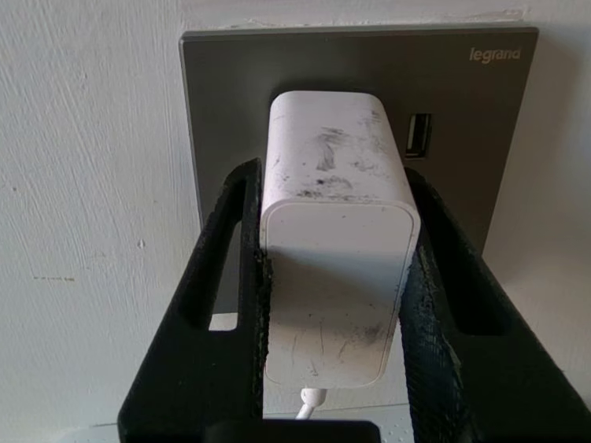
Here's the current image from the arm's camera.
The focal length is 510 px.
the white adapter located at (338, 224) measured width: 3.0 centimeters.
the white adapter located at (338, 224) longest visible dimension: 7.0 centimeters.
the white adapter located at (338, 224) distance from the dark grey wall socket located at (359, 60): 5.0 centimeters.
lens-to-dark grey wall socket located at (359, 60) distance: 12.6 centimeters.
